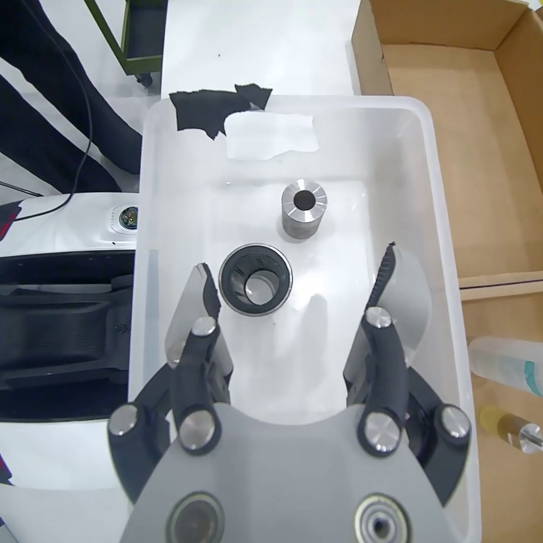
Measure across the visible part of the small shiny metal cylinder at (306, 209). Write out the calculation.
Real span: about 3.6 cm
Opposite edges: (282, 209), (326, 209)
Span in the image = 326 - 282 = 44 px
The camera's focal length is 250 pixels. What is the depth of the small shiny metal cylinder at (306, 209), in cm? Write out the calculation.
Depth = focal length * real span / span in the image = 250 * 3.6 / 44 = 20.5 cm
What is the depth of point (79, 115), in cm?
62.0
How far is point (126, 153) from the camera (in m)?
0.777
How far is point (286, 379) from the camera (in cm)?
22.6
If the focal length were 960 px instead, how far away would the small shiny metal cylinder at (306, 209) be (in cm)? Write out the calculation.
Depth = focal length * real span / span in the image = 960 * 3.6 / 44 = 78.5 cm
